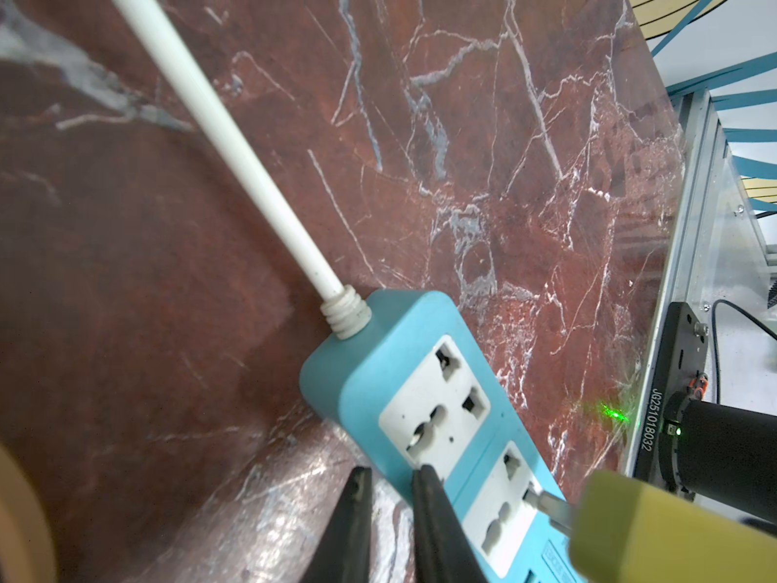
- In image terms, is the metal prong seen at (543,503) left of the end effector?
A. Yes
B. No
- B
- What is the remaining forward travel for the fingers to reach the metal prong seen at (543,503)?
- 1.1 cm
